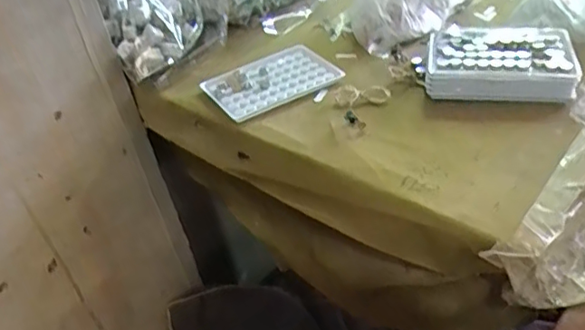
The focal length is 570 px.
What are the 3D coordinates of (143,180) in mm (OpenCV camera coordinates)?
(-187, 20, 719)

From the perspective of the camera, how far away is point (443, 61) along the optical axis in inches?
21.06

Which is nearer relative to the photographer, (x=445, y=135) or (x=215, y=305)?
(x=445, y=135)

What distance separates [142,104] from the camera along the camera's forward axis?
0.653 m

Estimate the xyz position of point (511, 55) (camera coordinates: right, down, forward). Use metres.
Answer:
(0.204, -0.102, 0.536)

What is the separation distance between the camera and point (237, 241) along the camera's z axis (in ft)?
3.658

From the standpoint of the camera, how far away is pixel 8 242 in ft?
1.959

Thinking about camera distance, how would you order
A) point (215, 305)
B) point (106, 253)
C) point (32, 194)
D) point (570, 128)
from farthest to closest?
point (215, 305)
point (106, 253)
point (32, 194)
point (570, 128)

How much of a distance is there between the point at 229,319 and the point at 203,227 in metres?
0.261

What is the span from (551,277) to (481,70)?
207 millimetres

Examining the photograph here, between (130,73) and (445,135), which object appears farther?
(130,73)

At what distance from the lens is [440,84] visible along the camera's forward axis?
1.763 feet

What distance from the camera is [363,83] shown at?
571 mm

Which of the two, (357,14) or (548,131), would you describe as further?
(357,14)

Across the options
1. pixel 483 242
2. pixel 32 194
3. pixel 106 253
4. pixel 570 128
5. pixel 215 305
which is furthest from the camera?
pixel 215 305

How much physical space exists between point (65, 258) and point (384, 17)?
1.489 ft

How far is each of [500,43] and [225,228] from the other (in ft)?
2.131

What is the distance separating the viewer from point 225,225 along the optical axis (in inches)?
41.93

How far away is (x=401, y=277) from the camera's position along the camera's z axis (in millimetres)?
505

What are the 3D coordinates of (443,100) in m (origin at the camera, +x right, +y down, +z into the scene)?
(0.142, -0.061, 0.542)

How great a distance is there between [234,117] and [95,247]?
26.5 centimetres

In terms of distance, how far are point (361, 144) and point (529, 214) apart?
0.159 m

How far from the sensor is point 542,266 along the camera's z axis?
0.402 metres
